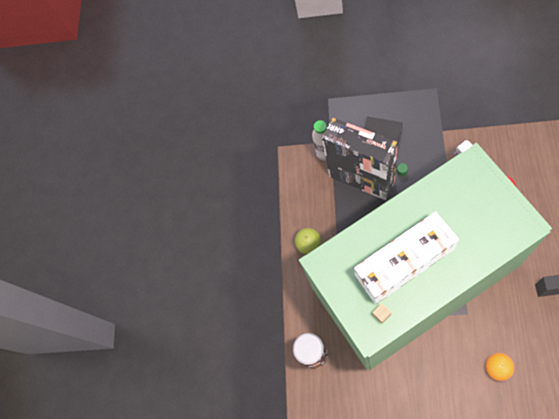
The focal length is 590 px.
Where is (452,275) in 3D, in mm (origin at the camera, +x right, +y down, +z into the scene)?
(337, 129, 1126)

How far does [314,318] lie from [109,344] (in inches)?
47.80

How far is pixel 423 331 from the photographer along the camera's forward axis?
4.305ft

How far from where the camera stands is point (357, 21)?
2.721 m

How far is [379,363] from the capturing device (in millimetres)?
1326

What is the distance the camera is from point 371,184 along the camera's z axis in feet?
4.703

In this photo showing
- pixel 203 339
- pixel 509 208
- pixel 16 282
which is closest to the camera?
pixel 509 208

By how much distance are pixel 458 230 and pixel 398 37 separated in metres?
1.727

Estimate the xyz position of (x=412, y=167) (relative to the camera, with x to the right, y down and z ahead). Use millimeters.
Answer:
(346, -108, 1502)

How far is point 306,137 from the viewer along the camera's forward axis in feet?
8.375

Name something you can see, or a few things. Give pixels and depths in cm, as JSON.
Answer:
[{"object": "can", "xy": [310, 351], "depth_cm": 126.3}, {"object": "block", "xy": [381, 313], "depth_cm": 109.8}, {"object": "box", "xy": [360, 157], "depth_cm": 131.7}]

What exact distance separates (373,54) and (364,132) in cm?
145.7

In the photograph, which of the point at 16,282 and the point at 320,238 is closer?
the point at 320,238

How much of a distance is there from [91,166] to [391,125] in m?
1.610

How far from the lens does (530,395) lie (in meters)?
1.272

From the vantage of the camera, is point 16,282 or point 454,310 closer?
point 454,310

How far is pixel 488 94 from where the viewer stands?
2487 mm

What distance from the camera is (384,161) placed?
127.8 cm
